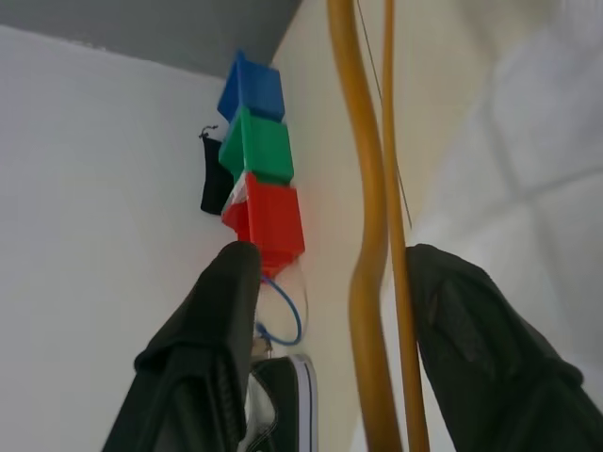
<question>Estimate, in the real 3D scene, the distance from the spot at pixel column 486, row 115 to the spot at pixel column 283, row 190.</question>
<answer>Approximately 0.321 m.</answer>
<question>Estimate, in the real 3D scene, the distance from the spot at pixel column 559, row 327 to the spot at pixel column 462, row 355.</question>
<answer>Approximately 0.151 m.</answer>
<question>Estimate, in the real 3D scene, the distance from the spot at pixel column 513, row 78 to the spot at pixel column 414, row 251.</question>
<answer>Approximately 0.198 m.</answer>
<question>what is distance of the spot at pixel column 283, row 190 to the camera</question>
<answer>Approximately 0.526 m.</answer>
